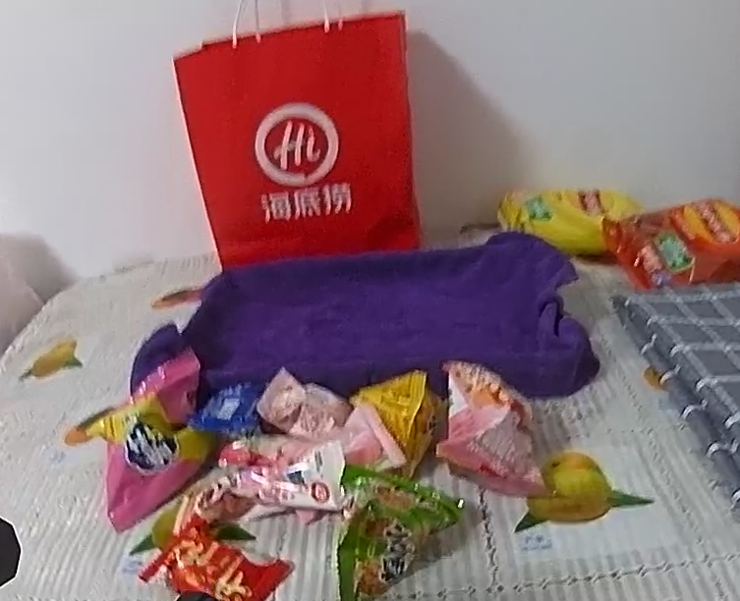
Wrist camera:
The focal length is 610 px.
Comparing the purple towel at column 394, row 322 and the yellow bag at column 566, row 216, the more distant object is the yellow bag.
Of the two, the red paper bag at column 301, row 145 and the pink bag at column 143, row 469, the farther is the red paper bag.
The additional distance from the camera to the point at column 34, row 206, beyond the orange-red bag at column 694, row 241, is 213 mm.
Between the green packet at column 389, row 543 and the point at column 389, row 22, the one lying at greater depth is the point at column 389, row 22.
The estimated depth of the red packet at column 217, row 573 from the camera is 302 mm.
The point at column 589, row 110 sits 692 mm from the camera.
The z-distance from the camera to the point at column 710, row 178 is 720 mm.
